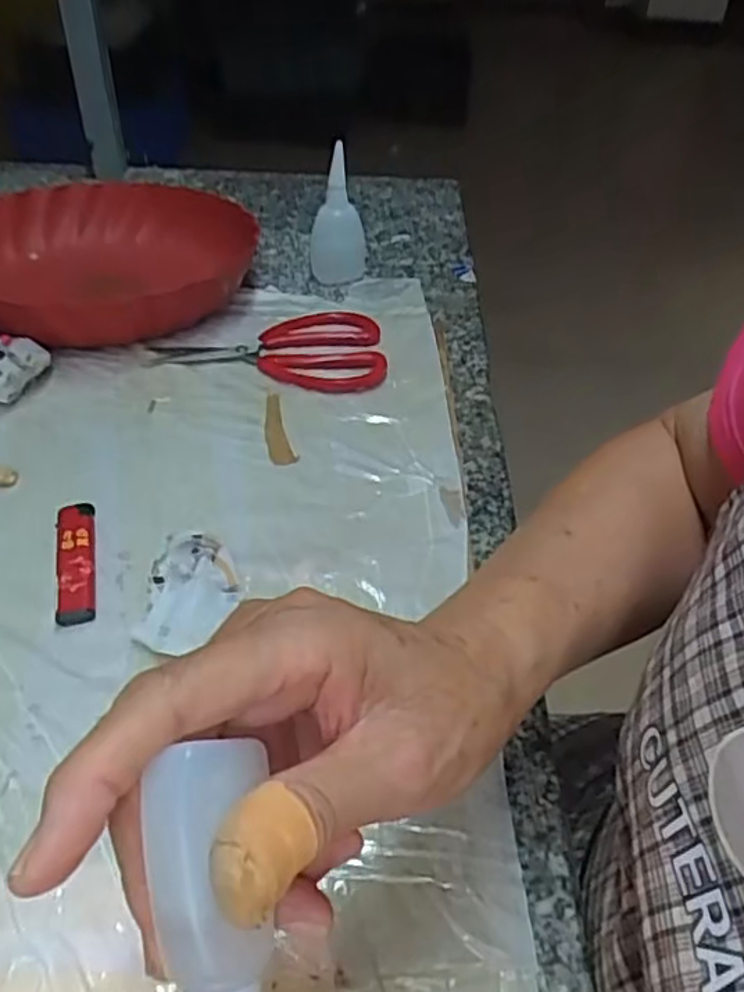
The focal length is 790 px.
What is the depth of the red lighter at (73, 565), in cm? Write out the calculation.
Endpoints: (76, 504), (75, 625)
True span: about 6.1 cm
Span in pixels = sqrt((76 - 75)^2 + (625 - 504)^2) = 121 px
Depth = focal length * true span / span in pixels = 790 * 6.1 / 121 = 39.8 cm
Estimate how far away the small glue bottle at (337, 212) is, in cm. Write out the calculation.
Endpoints: (337, 139), (337, 285)
True span: about 11.9 cm
Span in pixels = 285 - 139 = 146 px
Depth = focal length * true span / span in pixels = 790 * 11.9 / 146 = 64.4 cm
